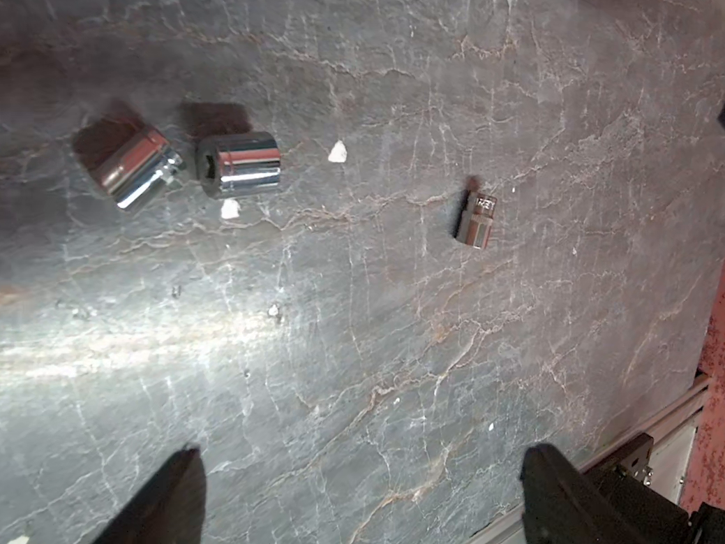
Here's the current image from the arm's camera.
From the image, estimate how long the shiny socket @ <236, 158> really is. -> Approximately 2.7 centimetres.
So how far away from us is the shiny socket @ <236, 158> in this picture? -> Approximately 14.4 centimetres.
